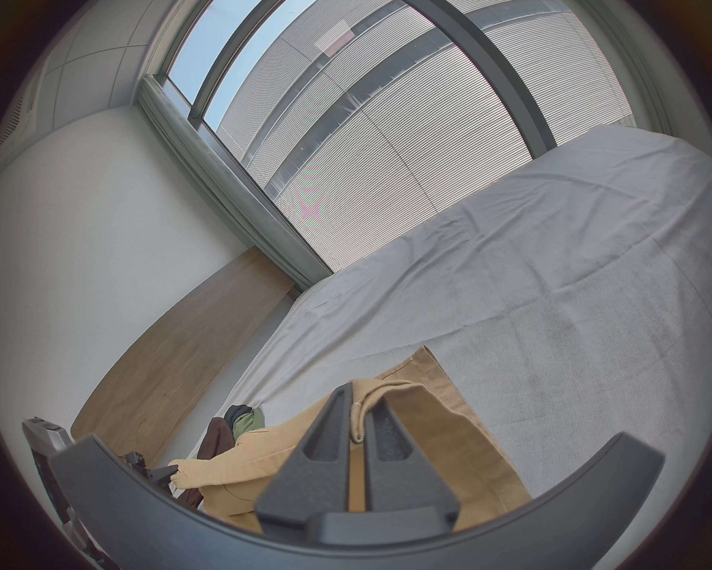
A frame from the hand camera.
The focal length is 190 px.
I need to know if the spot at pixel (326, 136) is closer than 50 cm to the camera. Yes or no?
no
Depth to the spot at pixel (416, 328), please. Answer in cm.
33.8 cm
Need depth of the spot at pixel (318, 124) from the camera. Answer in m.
0.813 m
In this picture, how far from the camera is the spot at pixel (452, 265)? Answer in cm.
41.0 cm
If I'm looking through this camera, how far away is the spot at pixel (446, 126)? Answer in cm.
65.7 cm
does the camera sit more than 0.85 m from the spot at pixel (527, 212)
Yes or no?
no
